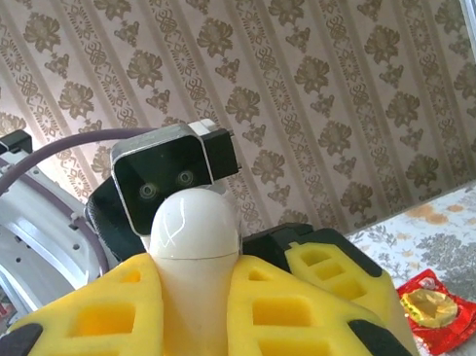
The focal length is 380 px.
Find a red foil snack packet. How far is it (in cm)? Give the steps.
Location: (443, 319)
Edges: (413, 277), (466, 338)
Apparent span = √((466 - 413)² + (338 - 277)²) = 81 px
True span ≈ 9.7 cm
Depth = focal length · true span / apparent span = 380 · 9.7 / 81 = 45.5 cm
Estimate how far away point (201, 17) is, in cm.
69.0
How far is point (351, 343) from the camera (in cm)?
5.6
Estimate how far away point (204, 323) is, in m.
0.082
